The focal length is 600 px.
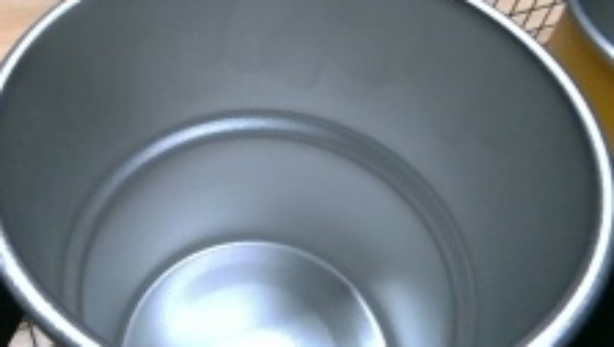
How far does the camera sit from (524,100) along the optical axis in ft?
0.276

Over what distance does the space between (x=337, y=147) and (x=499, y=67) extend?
0.122 feet

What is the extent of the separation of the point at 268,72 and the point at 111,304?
1.99 inches

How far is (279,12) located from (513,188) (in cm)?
4.3

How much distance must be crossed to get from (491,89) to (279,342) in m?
0.066

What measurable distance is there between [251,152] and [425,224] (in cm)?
3.5

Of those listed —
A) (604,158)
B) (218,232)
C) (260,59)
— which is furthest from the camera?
(218,232)

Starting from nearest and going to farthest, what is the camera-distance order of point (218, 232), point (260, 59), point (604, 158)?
1. point (604, 158)
2. point (260, 59)
3. point (218, 232)

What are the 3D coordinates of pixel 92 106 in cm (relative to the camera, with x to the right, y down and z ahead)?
(-3.2, -1.0, 8.6)

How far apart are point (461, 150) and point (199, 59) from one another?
0.143 ft

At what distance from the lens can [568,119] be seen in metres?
0.078

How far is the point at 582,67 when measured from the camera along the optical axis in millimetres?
167

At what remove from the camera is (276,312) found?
5.10 inches

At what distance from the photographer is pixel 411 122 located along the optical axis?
0.101 metres

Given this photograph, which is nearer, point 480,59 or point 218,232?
point 480,59

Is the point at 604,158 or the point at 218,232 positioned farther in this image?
the point at 218,232

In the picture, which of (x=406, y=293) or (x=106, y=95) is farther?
(x=406, y=293)

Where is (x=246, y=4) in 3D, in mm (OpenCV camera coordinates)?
(-10, -27, 92)

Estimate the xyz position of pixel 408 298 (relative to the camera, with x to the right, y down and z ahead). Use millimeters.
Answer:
(18, 23, 115)

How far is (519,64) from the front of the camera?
0.083 metres

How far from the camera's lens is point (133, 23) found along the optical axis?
3.33 inches

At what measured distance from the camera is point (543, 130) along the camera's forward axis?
0.082 meters

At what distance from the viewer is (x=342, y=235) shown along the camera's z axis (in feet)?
0.425
